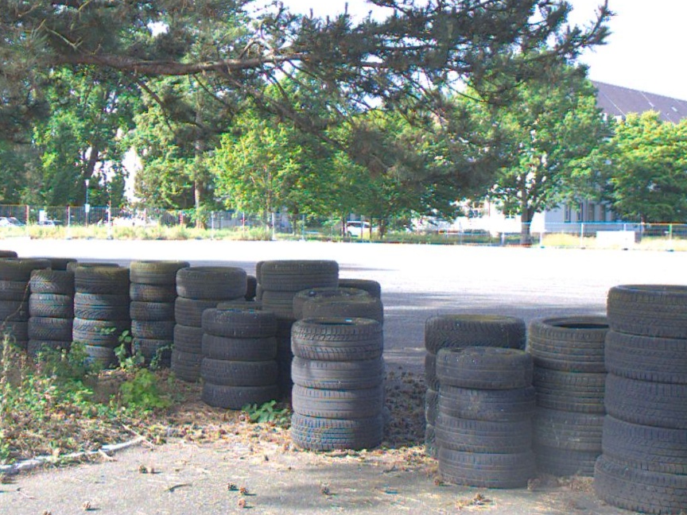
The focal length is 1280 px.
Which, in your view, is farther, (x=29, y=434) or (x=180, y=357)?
(x=180, y=357)

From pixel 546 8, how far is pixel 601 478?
17.2 ft

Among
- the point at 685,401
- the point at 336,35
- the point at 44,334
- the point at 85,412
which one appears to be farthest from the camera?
the point at 44,334

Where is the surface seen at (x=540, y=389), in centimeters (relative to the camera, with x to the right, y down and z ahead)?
(114, 73, 771)

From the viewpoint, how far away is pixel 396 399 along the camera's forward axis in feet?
34.9

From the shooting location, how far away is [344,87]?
34.8ft

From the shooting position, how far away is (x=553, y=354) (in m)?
7.94

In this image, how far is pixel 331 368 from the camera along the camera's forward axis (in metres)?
8.53

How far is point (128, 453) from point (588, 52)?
493 cm

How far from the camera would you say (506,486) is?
755 cm

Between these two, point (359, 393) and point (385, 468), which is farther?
point (359, 393)

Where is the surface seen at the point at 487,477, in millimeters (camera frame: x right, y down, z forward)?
(825, 1208, 7598)

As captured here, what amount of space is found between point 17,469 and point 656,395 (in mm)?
3598

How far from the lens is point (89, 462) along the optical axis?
7.86m

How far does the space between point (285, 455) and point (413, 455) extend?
828mm

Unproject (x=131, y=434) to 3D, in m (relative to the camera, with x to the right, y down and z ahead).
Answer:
(-1.45, 1.15, 8.71)

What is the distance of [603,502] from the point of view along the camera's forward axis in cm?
730

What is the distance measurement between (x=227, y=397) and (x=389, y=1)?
389 cm

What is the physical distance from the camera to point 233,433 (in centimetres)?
920

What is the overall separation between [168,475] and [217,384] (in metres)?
2.55

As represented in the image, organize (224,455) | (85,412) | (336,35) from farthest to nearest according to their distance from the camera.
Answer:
(336,35), (85,412), (224,455)

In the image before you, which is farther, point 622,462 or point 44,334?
point 44,334

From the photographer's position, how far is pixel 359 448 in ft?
28.1
